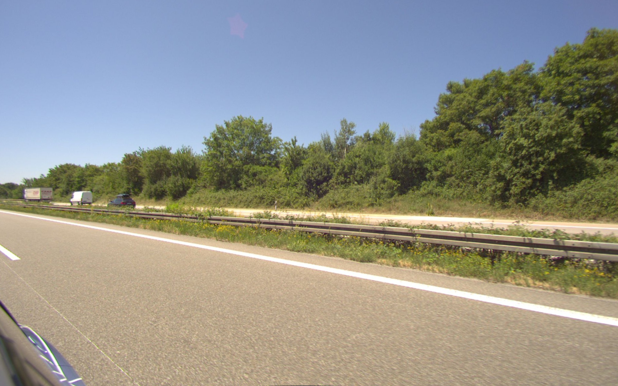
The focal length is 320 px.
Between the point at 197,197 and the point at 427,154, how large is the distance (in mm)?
37884

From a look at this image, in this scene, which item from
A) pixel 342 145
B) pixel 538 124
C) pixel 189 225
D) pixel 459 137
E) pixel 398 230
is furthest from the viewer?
pixel 342 145

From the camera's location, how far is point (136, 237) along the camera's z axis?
1166 centimetres

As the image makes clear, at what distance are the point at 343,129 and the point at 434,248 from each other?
37.9 m

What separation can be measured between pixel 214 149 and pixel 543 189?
4411cm

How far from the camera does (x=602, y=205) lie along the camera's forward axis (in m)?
21.4

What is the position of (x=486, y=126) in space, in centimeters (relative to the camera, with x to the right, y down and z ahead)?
(2047, -714, 3596)

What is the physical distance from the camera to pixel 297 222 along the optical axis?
398 inches

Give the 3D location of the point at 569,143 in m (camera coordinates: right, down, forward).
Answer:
(19.49, -3.49, 23.62)

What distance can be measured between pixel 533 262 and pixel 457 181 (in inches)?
985

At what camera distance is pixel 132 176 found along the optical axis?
72.5 m

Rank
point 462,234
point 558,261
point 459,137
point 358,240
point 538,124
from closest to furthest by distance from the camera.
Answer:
point 558,261 → point 462,234 → point 358,240 → point 538,124 → point 459,137

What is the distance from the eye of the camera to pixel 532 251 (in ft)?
20.4

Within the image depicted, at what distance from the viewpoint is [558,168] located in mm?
25237

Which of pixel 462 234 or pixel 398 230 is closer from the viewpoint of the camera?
pixel 462 234

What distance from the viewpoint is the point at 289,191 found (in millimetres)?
40324

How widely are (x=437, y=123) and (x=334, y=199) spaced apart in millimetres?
13922

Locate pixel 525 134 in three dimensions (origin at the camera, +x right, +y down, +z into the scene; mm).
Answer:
(17613, -4430, 25545)

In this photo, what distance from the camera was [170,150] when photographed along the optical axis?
67678 millimetres

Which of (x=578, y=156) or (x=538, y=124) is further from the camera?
(x=538, y=124)

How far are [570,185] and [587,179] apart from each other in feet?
3.46

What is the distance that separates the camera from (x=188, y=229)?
518 inches

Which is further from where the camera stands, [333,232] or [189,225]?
[189,225]
